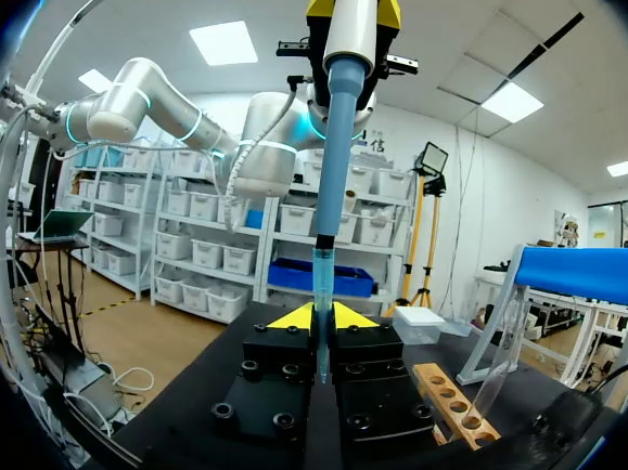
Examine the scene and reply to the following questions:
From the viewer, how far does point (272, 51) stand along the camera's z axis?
167.0 cm

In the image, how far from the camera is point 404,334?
506 mm

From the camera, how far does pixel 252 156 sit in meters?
0.32

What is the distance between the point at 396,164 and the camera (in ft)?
7.66

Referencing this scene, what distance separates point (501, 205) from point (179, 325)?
13.031ft

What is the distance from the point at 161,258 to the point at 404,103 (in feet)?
10.19

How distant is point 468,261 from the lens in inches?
91.03

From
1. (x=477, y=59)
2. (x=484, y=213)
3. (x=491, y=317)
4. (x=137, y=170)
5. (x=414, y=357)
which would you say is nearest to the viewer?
(x=491, y=317)

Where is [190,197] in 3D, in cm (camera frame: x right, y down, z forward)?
(-118.4, -34.1, 193.9)

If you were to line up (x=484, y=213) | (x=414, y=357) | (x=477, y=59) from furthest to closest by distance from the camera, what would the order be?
(x=484, y=213) > (x=477, y=59) > (x=414, y=357)

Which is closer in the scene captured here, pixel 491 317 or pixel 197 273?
pixel 491 317

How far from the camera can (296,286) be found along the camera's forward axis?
5.872 feet

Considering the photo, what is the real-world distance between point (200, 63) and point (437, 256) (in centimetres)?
351.1

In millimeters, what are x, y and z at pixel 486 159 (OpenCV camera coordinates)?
(2321, -989, 2316)

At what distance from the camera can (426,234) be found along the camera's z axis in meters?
2.27

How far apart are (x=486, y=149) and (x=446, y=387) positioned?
333.6 cm

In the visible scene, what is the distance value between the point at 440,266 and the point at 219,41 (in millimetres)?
3314

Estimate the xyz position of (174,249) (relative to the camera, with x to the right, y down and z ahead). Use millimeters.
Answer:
(-1312, 153, 1857)

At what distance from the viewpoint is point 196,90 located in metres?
2.37

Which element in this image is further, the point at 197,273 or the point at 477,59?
the point at 197,273

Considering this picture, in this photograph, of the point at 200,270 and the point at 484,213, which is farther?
the point at 484,213

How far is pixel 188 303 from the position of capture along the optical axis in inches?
72.78

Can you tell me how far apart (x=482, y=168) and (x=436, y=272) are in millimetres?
1536
